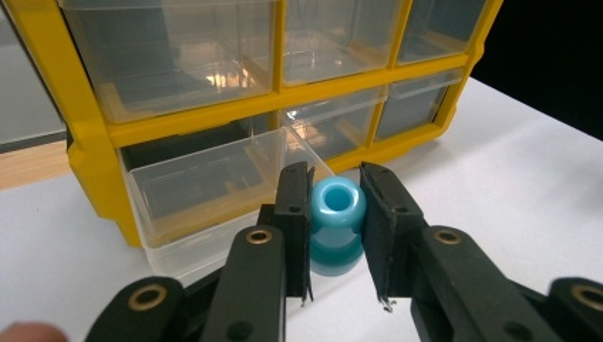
Operator: Work out how far the spot at pixel x=541, y=271 is from the camera's viewpoint. [cm]
Robot: 28.4 centimeters from the camera.
Operator: Tell me the distance from the viewpoint to the spot at pixel x=370, y=150. [cm]
Robot: 35.6 centimeters from the camera.
Operator: Tell me how far into the scene the spot at pixel x=125, y=19 sits, measured from the camera. [cm]
Robot: The spot at pixel x=125, y=19 sits about 15.9 centimeters away.
Operator: Determine the additional camera distance of the spot at pixel x=13, y=103 over the spot at pixel x=266, y=183. [cm]
Robot: I'd say 81.5 centimeters.
Operator: how much behind the spot at pixel x=327, y=191 is the spot at pixel x=263, y=184
[cm]
Robot: Around 18.9 centimeters deeper.
